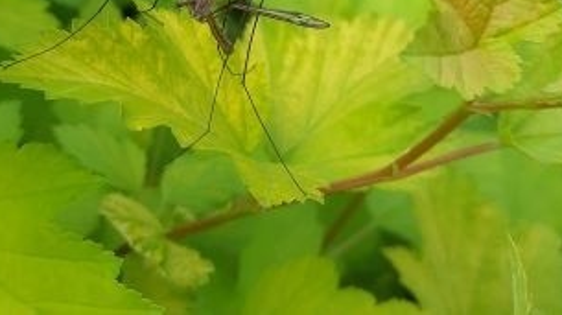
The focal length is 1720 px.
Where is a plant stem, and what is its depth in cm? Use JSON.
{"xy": [327, 190], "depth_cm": 23.1}
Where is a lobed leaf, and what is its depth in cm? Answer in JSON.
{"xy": [284, 85], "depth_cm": 24.3}
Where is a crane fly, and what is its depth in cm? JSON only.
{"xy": [209, 13], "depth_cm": 24.6}
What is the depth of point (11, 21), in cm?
26.4
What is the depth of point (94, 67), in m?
0.22
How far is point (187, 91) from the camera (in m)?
0.23
